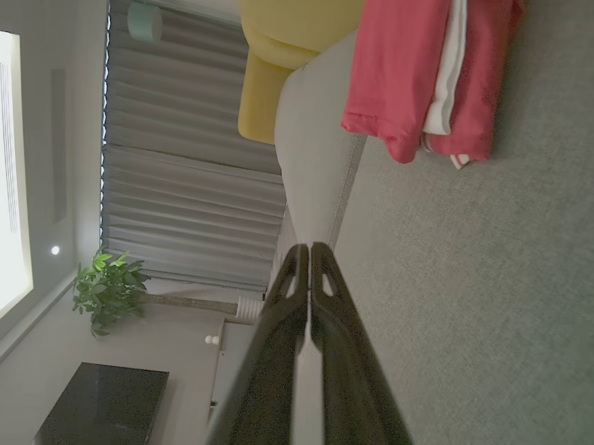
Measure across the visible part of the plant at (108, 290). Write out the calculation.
Physical size ≈ 71.0 cm
Endpoints: (103, 334), (113, 261)
Size in pixels = √((113 − 103)² + (334 − 261)²) = 74 px
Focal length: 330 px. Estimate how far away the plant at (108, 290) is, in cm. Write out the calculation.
Depth = focal length × physical size / size in pixels = 330 × 71.0 / 74 = 316.6 cm
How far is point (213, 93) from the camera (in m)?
3.43
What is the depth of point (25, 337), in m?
2.92
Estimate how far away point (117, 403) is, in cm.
247.3
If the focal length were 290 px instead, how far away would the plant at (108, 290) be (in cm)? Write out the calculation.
Depth = focal length × physical size / size in pixels = 290 × 71.0 / 74 = 278.2 cm
